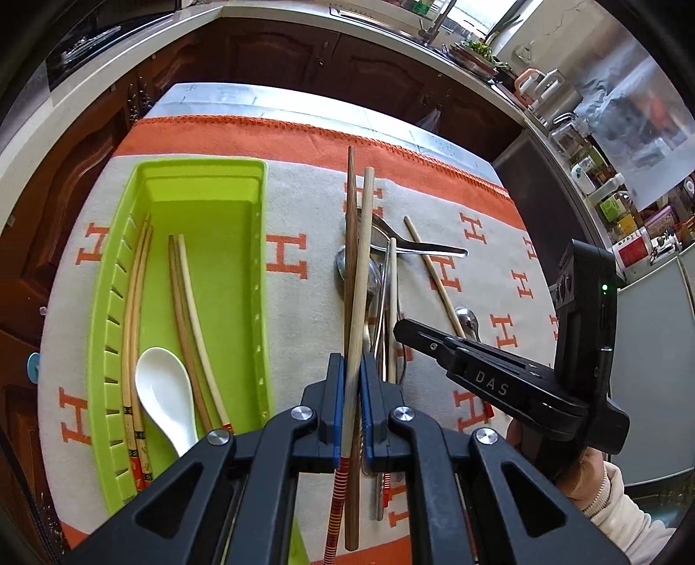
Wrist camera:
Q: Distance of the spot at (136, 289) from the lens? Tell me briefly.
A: The estimated depth of the spot at (136, 289) from the camera is 157 mm.
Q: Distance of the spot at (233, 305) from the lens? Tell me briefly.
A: The estimated depth of the spot at (233, 305) from the camera is 188 mm.
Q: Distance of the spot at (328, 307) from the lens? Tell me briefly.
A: The estimated depth of the spot at (328, 307) from the camera is 217 mm.
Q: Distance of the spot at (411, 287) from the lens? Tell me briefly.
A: The estimated depth of the spot at (411, 287) from the camera is 256 mm.
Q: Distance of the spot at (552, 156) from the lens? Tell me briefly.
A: The estimated depth of the spot at (552, 156) from the camera is 588 mm.
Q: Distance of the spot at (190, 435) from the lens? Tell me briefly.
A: The estimated depth of the spot at (190, 435) from the camera is 131 mm.
